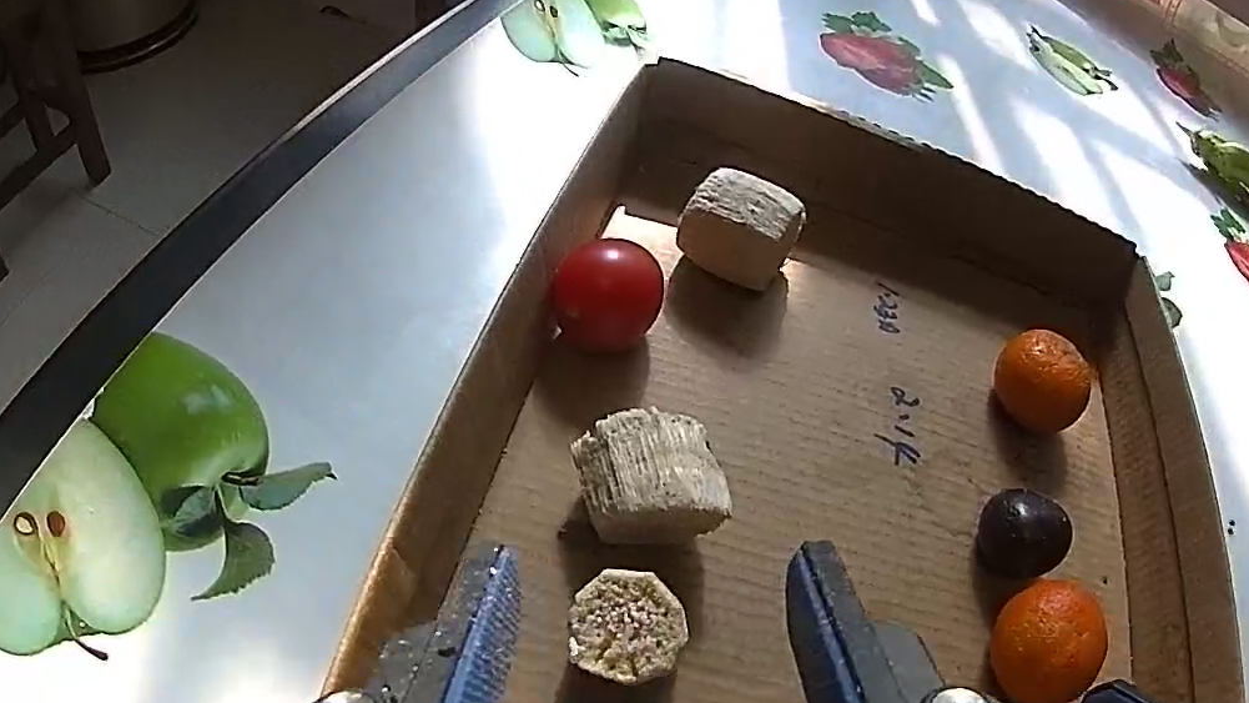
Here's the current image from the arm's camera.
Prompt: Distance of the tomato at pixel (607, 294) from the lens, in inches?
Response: Depth: 7.7 inches.

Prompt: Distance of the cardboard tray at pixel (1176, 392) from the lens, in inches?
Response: Depth: 8.4 inches.

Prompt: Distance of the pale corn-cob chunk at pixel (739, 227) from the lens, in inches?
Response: Depth: 8.5 inches.

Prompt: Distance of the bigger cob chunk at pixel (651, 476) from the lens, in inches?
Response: Depth: 6.3 inches.

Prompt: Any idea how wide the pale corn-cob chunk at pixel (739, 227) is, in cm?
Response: I'd put it at 3.4 centimetres.

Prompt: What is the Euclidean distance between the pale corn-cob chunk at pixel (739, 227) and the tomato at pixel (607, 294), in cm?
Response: It's about 4.7 centimetres.

